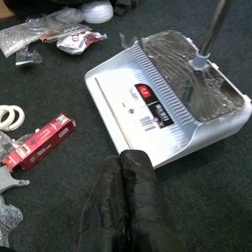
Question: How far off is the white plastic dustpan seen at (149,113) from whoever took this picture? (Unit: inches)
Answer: 15.3 inches

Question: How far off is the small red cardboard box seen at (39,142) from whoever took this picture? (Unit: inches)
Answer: 15.0 inches

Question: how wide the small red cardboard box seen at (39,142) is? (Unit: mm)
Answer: 45 millimetres

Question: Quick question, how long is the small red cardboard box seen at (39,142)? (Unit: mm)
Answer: 137 millimetres

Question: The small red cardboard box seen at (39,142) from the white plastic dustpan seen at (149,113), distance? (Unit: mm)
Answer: 204 millimetres

